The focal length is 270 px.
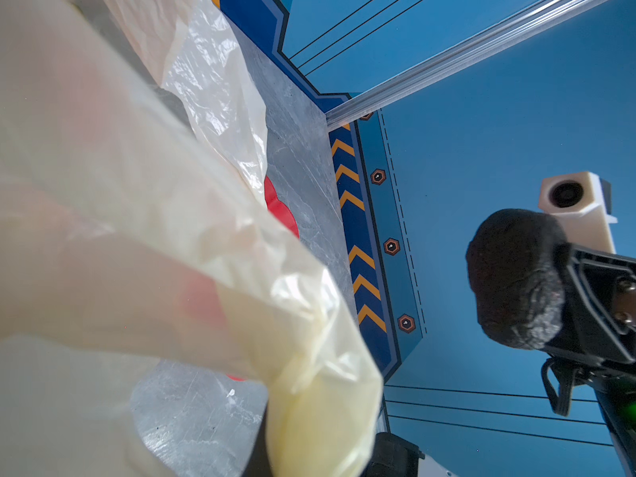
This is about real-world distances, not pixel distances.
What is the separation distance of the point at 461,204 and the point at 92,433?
0.78 metres

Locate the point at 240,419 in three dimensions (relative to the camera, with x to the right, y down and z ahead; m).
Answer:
(-0.101, 0.218, 0.337)

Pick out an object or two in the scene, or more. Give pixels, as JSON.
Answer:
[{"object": "bag", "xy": [123, 206]}, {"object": "dark rough fruit", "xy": [516, 280]}]

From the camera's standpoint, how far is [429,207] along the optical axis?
74.5 cm

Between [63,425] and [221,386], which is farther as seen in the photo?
[221,386]

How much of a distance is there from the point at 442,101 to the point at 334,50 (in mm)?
320

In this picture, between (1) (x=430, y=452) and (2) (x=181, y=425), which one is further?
(1) (x=430, y=452)

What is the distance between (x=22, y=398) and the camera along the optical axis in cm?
16.7

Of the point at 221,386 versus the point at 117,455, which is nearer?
the point at 117,455

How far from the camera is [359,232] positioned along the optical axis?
0.83 m

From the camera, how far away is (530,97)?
66.3 cm

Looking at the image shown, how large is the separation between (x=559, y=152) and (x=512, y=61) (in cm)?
23.0

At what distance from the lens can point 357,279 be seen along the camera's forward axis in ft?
2.69

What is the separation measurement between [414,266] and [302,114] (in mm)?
479

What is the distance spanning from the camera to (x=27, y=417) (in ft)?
0.55

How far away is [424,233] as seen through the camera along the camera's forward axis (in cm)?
74.8

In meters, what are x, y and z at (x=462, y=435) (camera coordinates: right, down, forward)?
(0.338, 0.436, 0.680)

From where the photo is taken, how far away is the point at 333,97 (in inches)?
31.66
